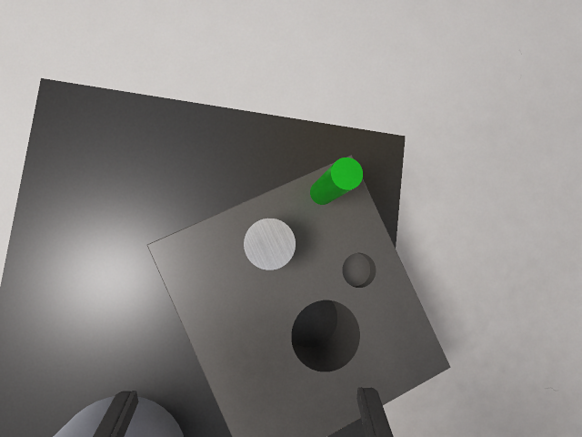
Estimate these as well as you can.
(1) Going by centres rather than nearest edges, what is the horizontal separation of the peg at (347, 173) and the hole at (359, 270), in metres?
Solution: 0.048
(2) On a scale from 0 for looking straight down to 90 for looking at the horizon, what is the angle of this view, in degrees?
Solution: 9
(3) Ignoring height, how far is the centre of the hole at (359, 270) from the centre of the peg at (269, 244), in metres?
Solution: 0.054
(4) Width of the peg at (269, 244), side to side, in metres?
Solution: 0.025
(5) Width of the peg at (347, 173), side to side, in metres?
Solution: 0.014
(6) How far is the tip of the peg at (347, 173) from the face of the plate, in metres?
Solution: 0.052
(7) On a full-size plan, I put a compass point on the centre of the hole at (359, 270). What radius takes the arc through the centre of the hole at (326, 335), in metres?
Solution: 0.040
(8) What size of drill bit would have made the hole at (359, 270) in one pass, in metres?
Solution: 0.020
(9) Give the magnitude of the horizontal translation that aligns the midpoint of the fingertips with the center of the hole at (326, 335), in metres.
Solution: 0.042
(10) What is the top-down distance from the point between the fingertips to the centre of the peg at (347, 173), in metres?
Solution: 0.089
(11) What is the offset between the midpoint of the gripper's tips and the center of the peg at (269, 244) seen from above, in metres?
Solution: 0.050
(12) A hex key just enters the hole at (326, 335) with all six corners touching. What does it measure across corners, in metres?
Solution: 0.038
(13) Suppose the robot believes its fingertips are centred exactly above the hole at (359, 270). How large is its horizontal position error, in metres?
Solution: 0.071
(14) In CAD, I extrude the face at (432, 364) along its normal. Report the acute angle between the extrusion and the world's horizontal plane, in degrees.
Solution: 90
